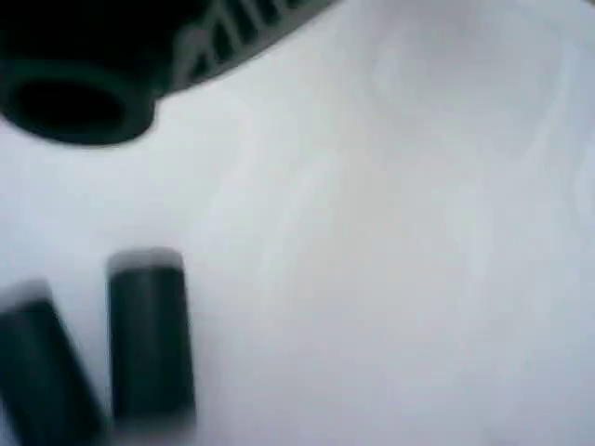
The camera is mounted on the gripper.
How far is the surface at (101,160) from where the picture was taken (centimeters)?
23.8 centimetres

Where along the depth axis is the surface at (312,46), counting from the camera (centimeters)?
22.4 centimetres

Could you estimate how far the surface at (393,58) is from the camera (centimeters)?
22.6 centimetres

